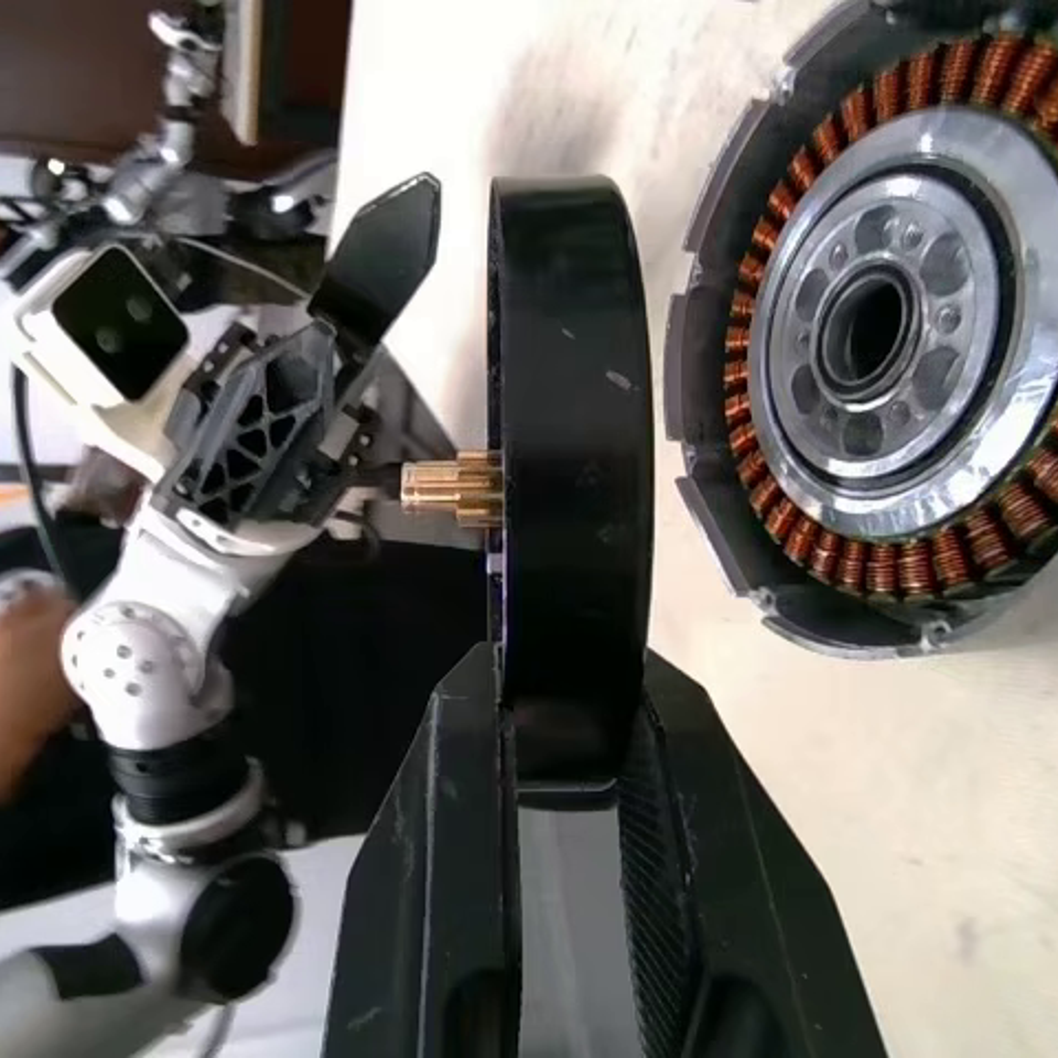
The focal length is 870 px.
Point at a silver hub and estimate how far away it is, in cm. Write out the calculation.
Position in the image: (915, 307)
Endpoints: (853, 534), (977, 113)
Size in pixels = sqrt((977 - 853)^2 + (534 - 113)^2) = 439 px
Actual size: about 6.0 cm
Depth = focal length * actual size / size in pixels = 870 * 6.0 / 439 = 11.9 cm
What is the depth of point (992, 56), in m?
0.111
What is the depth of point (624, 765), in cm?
8.4
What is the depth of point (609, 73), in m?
0.266
